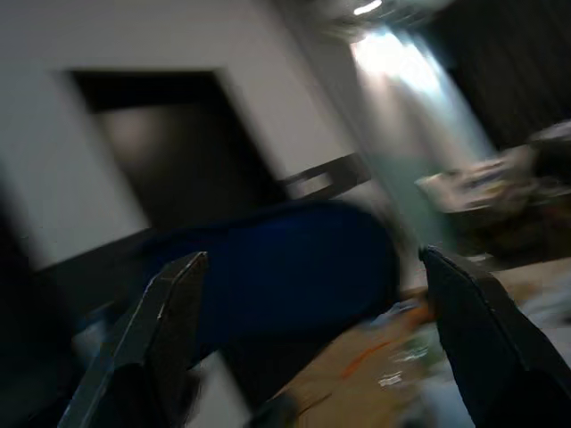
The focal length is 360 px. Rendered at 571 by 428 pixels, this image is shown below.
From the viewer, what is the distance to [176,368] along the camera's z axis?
0.263ft

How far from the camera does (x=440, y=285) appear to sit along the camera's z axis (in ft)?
0.312

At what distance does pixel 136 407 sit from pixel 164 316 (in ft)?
0.056

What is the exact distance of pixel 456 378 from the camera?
3.47 inches

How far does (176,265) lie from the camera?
0.318 feet

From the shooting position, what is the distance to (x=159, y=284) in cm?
8.5

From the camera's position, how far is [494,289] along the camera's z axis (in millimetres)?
79

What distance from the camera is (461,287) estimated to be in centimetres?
8.5

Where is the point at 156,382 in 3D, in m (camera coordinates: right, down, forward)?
(-0.025, 0.033, 0.069)

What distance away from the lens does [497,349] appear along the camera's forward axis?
0.234 ft

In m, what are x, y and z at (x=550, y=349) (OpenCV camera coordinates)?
(0.049, 0.026, 0.067)

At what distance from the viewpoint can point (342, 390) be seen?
27.46 inches

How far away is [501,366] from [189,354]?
70 millimetres

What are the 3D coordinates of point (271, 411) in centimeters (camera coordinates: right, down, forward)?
(-2.8, 39.5, 70.5)
